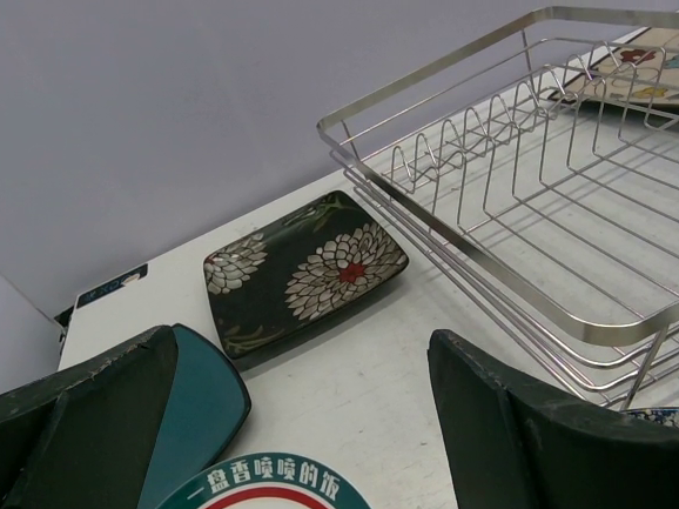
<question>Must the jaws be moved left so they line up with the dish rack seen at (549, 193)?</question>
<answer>no</answer>
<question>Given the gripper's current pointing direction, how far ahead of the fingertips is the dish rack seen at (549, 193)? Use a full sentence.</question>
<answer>In the gripper's forward direction, the gap from the tips to the dish rack seen at (549, 193) measures 284 mm.</answer>
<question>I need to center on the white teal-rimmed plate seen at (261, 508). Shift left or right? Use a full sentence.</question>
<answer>Horizontally, the white teal-rimmed plate seen at (261, 508) is offset from the gripper to the left.</answer>
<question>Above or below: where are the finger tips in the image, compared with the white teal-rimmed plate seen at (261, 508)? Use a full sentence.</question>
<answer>The finger tips appear above the white teal-rimmed plate seen at (261, 508) in the image.</answer>
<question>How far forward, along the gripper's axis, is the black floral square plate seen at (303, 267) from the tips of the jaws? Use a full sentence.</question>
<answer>The fingertips would come level with the black floral square plate seen at (303, 267) after a forward move of 252 mm.</answer>
